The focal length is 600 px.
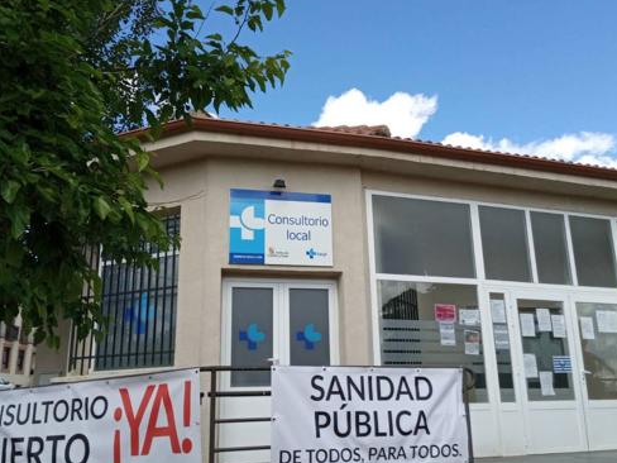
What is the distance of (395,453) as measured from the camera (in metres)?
4.91

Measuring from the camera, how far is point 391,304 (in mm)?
7929

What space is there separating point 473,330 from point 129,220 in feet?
19.6

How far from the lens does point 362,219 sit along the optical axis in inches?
317

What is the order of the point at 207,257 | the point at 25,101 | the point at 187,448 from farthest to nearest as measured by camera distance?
the point at 207,257 > the point at 187,448 > the point at 25,101

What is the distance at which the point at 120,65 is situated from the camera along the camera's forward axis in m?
5.06

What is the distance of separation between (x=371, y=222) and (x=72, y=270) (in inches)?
204

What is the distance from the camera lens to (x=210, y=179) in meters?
7.66

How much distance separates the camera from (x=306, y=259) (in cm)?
760

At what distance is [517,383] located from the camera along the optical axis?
322 inches

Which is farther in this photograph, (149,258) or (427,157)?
(427,157)

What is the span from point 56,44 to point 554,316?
25.4 feet

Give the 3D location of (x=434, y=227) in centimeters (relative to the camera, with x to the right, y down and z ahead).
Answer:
(181, -6, 863)

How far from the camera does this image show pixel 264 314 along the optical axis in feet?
24.6

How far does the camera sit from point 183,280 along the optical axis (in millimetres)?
7460

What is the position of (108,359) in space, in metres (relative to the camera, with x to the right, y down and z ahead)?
(-2.60, 1.66, 7.77)

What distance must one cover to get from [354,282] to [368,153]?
1.68m

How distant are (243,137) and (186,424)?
12.8 feet

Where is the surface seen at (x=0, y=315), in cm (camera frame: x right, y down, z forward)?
(-204, 56, 397)

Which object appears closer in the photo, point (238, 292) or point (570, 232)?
point (238, 292)

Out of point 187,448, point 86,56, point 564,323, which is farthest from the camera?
point 564,323

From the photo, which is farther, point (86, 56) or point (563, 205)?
point (563, 205)

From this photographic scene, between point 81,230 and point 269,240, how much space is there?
423 centimetres
